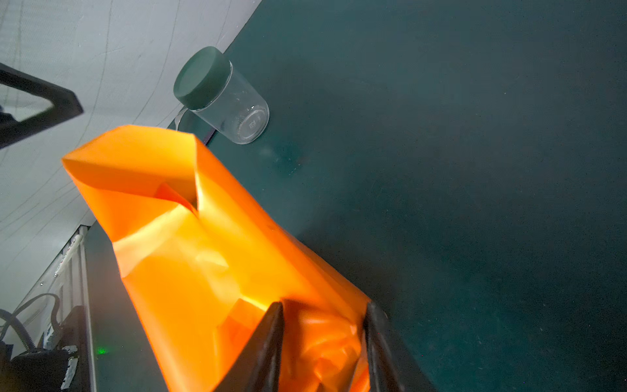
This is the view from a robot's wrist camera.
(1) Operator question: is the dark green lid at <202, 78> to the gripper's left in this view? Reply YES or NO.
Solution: YES
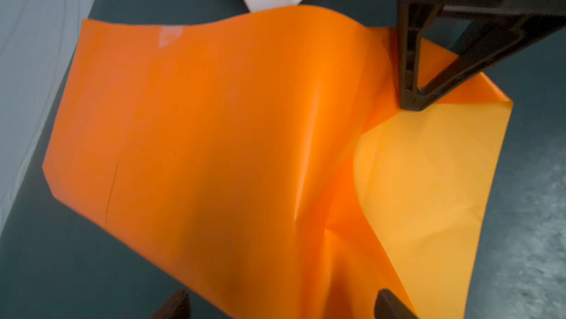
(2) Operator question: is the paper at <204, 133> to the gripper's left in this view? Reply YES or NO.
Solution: YES
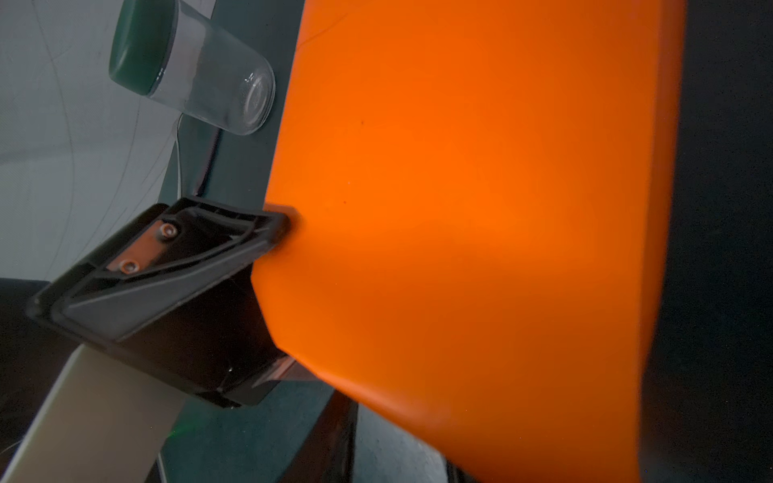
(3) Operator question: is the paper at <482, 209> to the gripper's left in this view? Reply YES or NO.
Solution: NO
